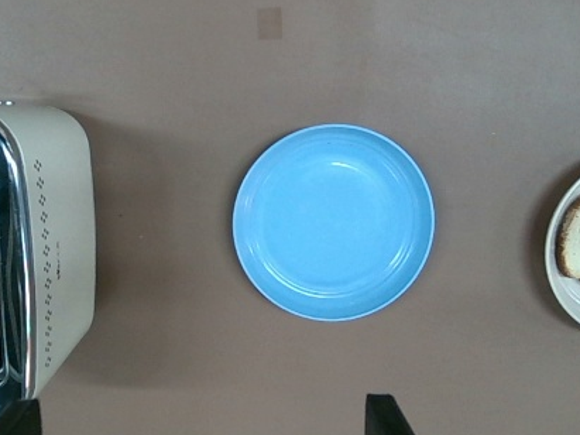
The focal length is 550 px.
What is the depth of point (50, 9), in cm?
53.1
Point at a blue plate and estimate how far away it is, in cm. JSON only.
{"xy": [332, 209], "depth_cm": 55.2}
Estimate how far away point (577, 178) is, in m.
0.55
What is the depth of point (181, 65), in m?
0.54
